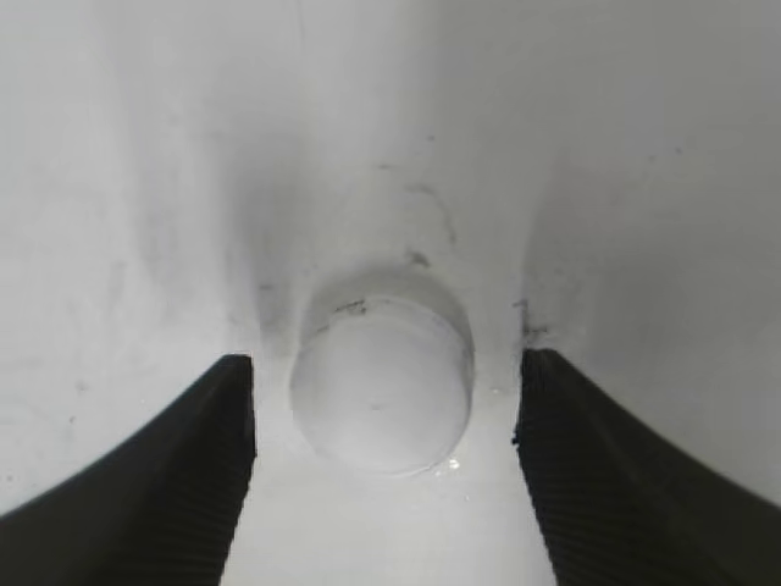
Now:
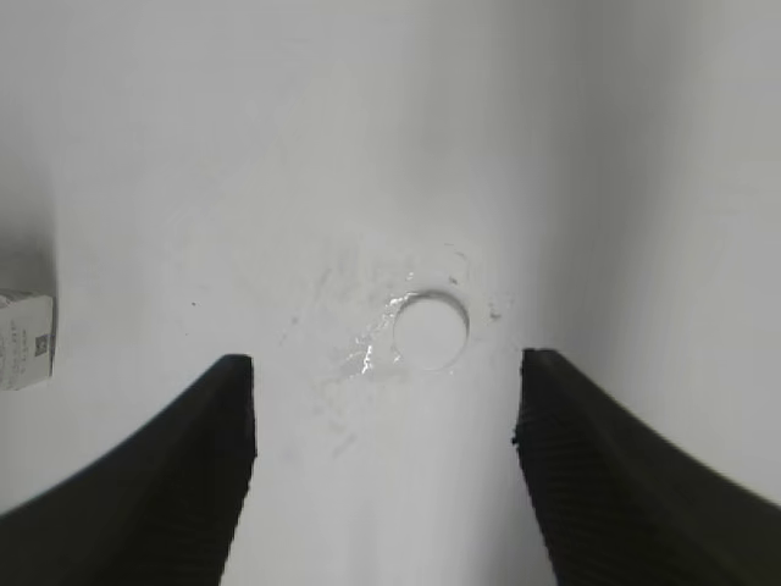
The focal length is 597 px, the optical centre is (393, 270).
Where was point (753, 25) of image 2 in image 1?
out of view
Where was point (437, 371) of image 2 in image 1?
[414, 475]
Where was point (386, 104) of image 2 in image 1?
out of view
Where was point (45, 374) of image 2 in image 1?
out of view
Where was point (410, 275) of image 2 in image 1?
[305, 260]
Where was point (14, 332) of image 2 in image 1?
out of view
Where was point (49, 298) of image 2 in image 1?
out of view
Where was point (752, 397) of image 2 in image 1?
out of view
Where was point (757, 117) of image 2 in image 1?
out of view
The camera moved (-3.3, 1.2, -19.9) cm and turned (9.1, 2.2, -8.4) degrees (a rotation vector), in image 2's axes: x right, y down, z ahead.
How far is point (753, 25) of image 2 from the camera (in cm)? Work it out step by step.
In image 1: out of view, so can't triangulate
Estimated depth ≈ 27.6 cm
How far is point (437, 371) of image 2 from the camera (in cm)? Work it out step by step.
In image 1: (414, 475)
Lens distortion: small
Corrected for the turn = (414, 475) rotated by (-9.1, -2.2, 8.4) degrees = (352, 587)
Disparity in y = 587 − 371 = 216 px
Pixels from centre = 587 − 270 = 317 px
Depth = (focal length × move down − pixels from centre × move ahead) / disparity = (597 × 1.2 − 317 × (-19.9)) / 216 = (716.4 − (-6308.3)) / 216 = 7024.7 / 216 = 32.5 cm
